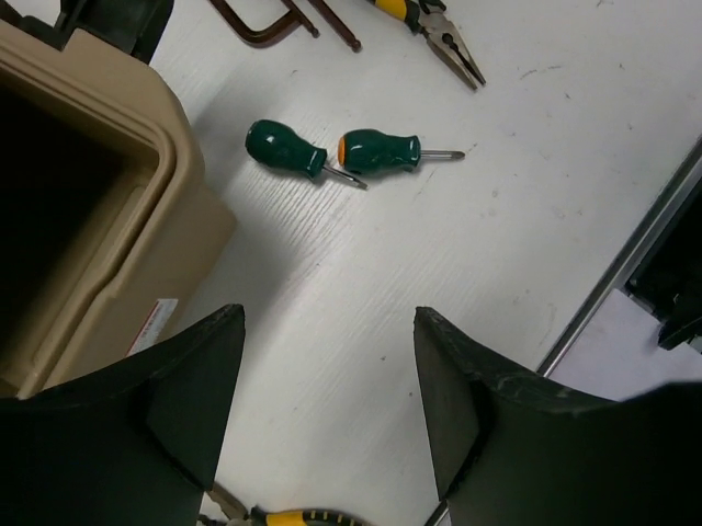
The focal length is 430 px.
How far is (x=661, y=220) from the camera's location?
340 mm

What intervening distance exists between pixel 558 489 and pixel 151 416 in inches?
2.67

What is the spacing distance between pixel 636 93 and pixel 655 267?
14.3cm

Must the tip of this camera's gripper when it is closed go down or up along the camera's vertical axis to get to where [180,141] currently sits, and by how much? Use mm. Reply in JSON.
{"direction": "up", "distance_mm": 67}

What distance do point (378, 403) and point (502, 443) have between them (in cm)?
27.8

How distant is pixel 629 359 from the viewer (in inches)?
13.07

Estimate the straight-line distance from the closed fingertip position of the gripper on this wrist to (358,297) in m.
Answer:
0.19

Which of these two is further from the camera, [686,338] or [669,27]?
[669,27]

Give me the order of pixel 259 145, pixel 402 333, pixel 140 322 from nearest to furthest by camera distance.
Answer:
pixel 140 322
pixel 259 145
pixel 402 333

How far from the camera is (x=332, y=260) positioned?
0.34 metres

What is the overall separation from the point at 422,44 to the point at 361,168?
0.12 m

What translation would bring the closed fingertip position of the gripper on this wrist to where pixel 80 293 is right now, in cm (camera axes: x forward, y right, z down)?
(1.6, -9.6, -0.7)

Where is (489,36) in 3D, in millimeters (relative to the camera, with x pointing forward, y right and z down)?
(350, 120, -189)

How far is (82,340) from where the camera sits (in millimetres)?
167

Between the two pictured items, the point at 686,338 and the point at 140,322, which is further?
the point at 686,338

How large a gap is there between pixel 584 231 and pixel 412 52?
200 millimetres

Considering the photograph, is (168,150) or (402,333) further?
(402,333)

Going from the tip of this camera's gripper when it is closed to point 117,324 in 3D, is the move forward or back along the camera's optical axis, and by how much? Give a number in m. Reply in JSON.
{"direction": "forward", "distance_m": 0.049}

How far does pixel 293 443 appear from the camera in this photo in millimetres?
331

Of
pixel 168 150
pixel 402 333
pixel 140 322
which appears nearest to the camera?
pixel 168 150

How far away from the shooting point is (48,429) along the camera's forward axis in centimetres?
5.2

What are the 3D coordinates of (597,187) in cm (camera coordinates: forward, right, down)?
(34.3, 20.4, -6.4)

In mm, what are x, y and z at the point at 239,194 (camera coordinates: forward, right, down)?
(342, -82, -58)

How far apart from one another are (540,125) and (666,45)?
0.12 meters

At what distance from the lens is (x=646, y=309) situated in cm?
33.5

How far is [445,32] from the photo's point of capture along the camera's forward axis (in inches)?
13.33

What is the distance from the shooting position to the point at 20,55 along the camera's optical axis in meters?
0.17
